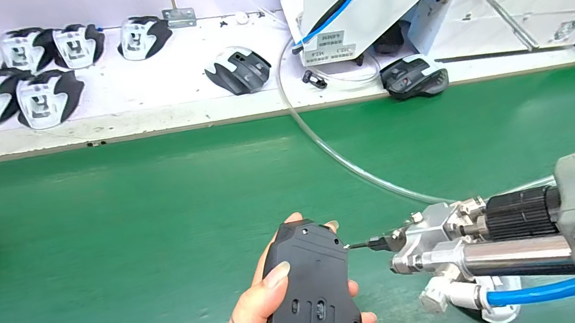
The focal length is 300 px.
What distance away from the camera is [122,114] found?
0.43 metres

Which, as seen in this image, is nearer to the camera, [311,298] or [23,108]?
[311,298]

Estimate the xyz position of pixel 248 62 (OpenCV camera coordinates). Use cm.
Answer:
(-6.0, -15.4, 45.7)

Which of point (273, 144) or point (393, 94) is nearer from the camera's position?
point (273, 144)

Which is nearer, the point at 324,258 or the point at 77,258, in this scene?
the point at 324,258

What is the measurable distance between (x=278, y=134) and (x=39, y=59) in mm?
426

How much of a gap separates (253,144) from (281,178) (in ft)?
0.22

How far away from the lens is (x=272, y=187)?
1.201 feet

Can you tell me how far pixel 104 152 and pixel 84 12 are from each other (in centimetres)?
32.9

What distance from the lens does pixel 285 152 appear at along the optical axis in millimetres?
397

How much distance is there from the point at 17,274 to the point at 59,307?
6.4cm

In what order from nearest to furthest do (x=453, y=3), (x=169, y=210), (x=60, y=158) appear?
(x=169, y=210) < (x=60, y=158) < (x=453, y=3)

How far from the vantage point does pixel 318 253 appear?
8.70 inches

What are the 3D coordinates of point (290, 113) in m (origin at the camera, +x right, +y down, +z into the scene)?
(0.005, -0.071, 0.437)

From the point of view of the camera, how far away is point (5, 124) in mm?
415

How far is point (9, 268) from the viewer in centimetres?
30.4

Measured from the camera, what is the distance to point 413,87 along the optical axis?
17.50 inches

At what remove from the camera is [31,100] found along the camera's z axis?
411 millimetres

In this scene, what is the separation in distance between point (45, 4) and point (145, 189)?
0.44 meters

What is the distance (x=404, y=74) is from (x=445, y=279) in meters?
0.40

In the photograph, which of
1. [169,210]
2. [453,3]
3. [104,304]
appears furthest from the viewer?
[453,3]

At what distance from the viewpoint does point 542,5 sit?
46.6cm

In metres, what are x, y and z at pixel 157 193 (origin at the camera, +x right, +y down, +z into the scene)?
(-0.156, 0.038, 0.356)
